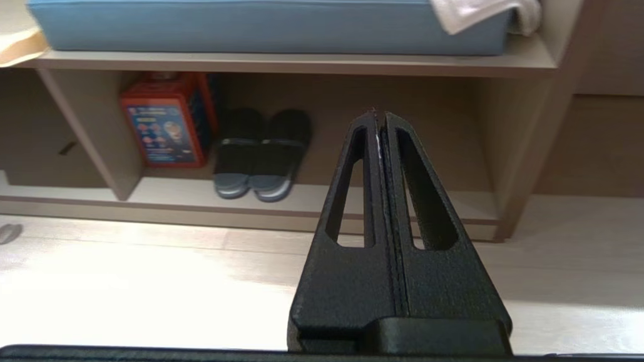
### Tell me how wide the red-orange box near (x=163, y=102) is. Reply in plain English.
Measured across, the red-orange box near (x=163, y=102) comes to 15.4cm.

